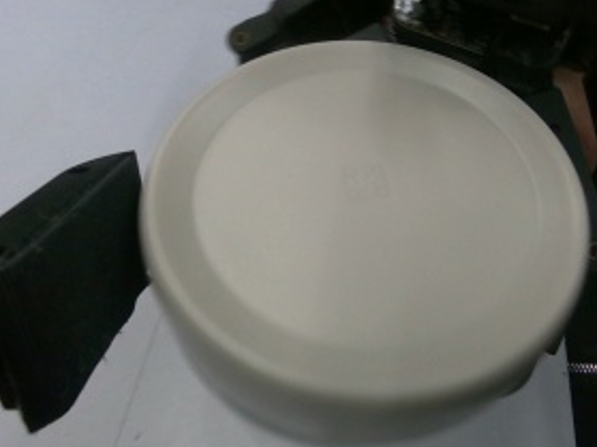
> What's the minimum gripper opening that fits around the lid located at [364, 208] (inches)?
3 in
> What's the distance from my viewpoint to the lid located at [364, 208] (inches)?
3 in
